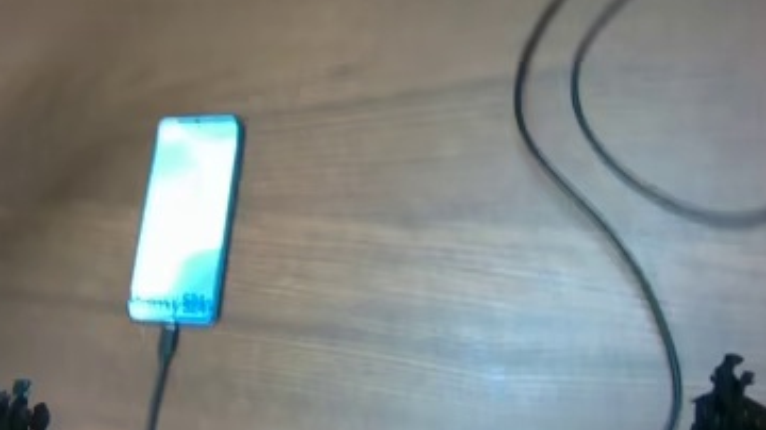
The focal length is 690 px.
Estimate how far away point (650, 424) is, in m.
0.404
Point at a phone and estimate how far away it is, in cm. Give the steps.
Location: (201, 141)
Endpoints: (171, 324), (202, 116)
Apparent span = sqrt((202 - 171)^2 + (324 - 116)^2) = 210 px
Physical span ≈ 16.2 cm
Depth = focal length * physical span / apparent span = 690 * 16.2 / 210 = 53.2 cm
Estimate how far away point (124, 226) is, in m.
0.551
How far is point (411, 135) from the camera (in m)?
0.503
